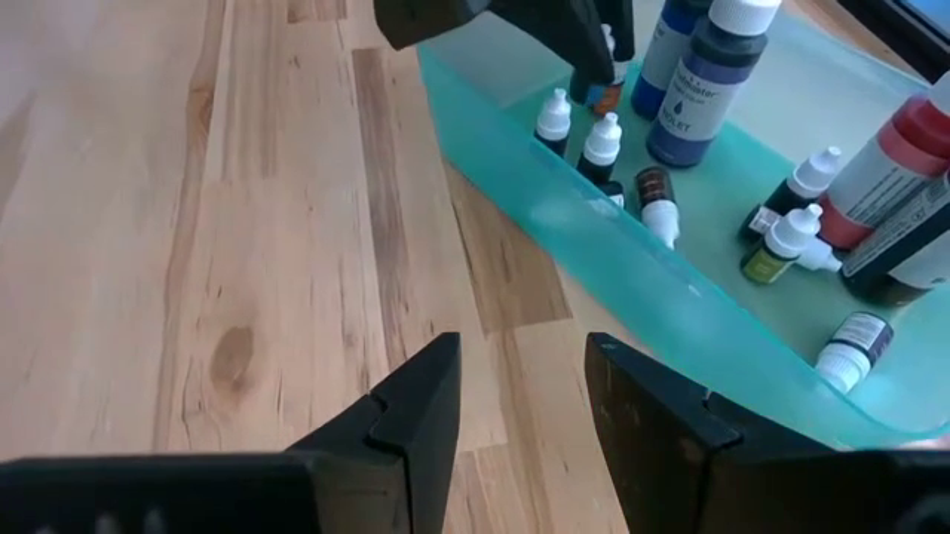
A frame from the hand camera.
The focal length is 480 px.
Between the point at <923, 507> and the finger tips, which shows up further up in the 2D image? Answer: The finger tips.
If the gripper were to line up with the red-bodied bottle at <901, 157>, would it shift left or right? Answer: Right.
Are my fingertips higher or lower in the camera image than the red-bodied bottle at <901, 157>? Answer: Lower.
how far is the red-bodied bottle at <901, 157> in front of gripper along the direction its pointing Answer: Around 11.8 cm.
